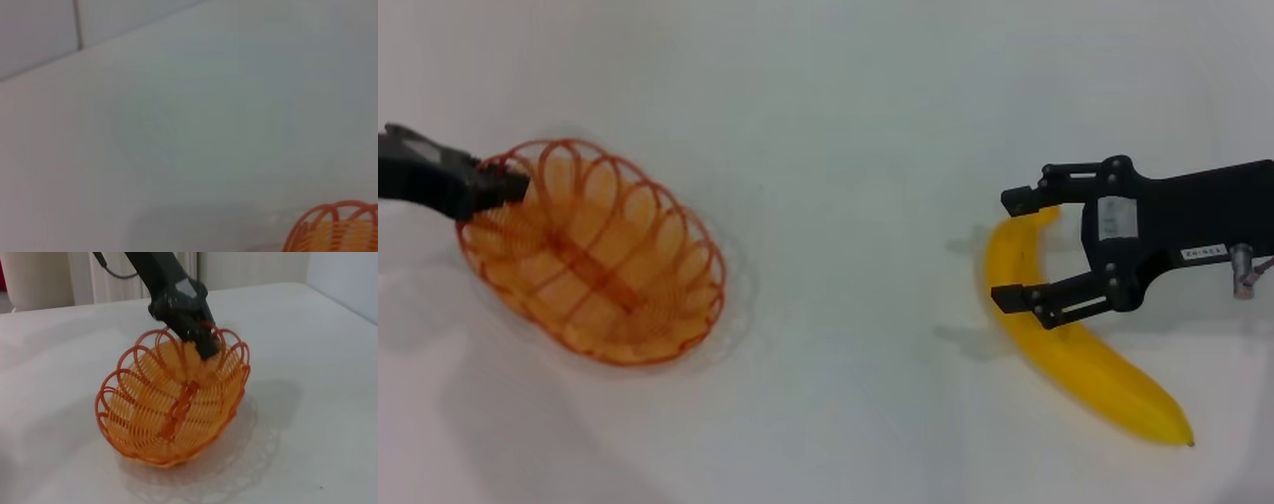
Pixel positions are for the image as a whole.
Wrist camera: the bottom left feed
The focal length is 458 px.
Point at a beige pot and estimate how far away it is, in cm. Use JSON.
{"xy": [34, 266], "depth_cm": 203.6}
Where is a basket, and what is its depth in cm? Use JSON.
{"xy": [175, 404], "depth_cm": 43.8}
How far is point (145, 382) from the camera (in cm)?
44.9
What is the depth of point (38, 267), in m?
2.042
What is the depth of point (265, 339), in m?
0.624
